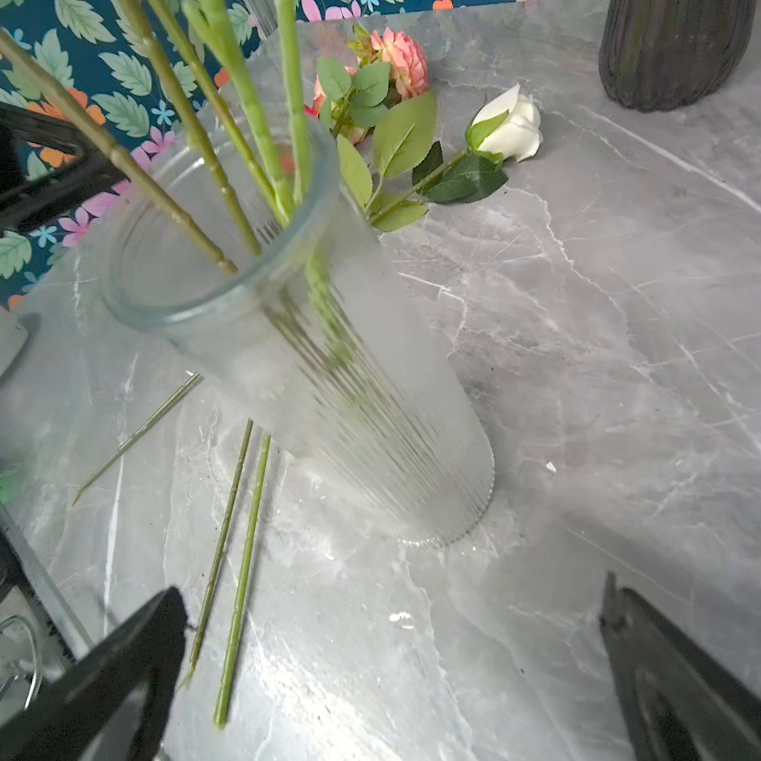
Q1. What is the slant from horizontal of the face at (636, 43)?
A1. 82°.

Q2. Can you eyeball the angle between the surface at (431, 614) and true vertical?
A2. 90°.

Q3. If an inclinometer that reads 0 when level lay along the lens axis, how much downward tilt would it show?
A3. 54°.

